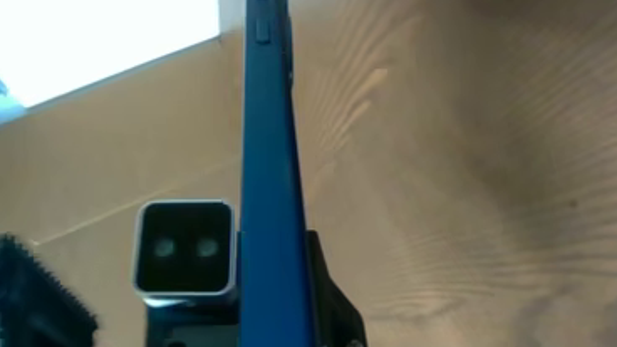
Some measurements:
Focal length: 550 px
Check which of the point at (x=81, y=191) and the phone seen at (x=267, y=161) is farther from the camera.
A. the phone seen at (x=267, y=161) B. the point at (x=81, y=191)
B. the point at (x=81, y=191)
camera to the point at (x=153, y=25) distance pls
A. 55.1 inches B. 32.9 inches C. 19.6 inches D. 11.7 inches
B. 32.9 inches
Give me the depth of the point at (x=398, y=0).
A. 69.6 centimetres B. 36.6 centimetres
B. 36.6 centimetres
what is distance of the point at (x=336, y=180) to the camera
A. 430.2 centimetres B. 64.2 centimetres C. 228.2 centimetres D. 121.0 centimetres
B. 64.2 centimetres
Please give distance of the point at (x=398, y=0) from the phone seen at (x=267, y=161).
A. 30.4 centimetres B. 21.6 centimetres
A. 30.4 centimetres
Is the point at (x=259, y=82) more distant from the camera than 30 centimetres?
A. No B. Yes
A. No
